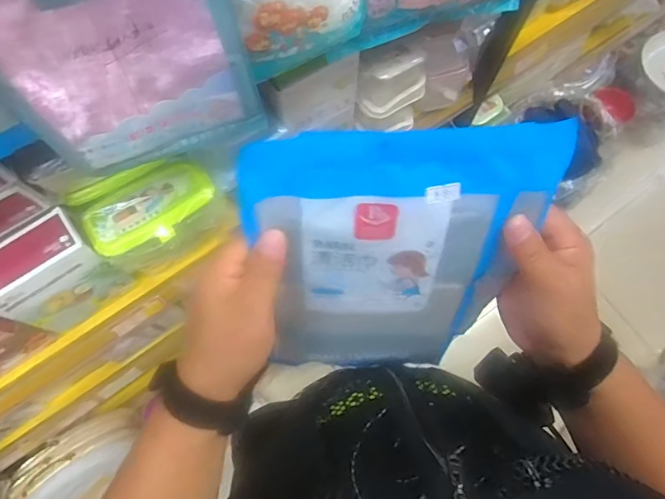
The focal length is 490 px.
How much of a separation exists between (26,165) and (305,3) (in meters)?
0.40

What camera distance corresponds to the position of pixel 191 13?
13.86 inches

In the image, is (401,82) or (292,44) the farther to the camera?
(401,82)

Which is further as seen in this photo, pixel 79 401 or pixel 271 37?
pixel 79 401

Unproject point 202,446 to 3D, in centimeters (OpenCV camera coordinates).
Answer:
(-8.7, 13.2, 32.4)

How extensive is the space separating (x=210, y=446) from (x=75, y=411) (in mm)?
907

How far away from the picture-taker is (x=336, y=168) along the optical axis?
11.01 inches

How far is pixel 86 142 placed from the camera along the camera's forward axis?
423 mm

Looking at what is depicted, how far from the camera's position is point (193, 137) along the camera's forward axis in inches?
18.87

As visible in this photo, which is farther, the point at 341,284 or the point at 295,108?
the point at 295,108

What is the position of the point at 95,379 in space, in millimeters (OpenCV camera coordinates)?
(-504, 277, 1033)

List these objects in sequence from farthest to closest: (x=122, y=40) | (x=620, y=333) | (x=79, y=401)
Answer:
1. (x=620, y=333)
2. (x=79, y=401)
3. (x=122, y=40)

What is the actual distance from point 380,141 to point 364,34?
0.33 meters

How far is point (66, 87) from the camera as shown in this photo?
377mm

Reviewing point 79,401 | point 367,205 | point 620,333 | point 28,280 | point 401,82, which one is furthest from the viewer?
point 620,333

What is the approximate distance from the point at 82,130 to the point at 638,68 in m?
1.60

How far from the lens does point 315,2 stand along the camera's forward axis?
16.50 inches

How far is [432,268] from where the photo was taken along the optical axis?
1.124 feet

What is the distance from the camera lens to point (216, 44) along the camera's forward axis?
1.254ft

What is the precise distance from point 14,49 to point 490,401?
45.4 cm

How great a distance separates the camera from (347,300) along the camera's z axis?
14.63 inches

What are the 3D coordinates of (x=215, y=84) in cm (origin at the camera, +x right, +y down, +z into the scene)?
(-10.4, -14.6, 42.9)

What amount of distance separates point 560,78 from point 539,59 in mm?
295
